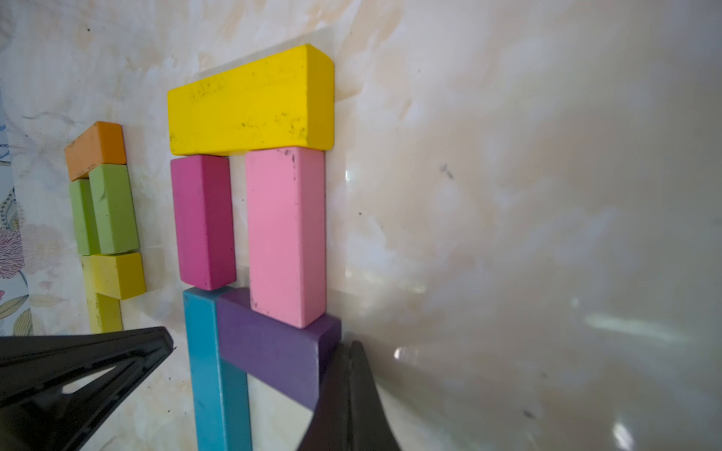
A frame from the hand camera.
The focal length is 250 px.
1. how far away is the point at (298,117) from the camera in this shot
roughly 3.3 in
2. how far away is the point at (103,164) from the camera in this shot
roughly 7.1 in
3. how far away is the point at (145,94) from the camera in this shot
roughly 6.6 in
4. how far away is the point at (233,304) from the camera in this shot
roughly 4.4 in
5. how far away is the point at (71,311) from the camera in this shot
roughly 12.2 in
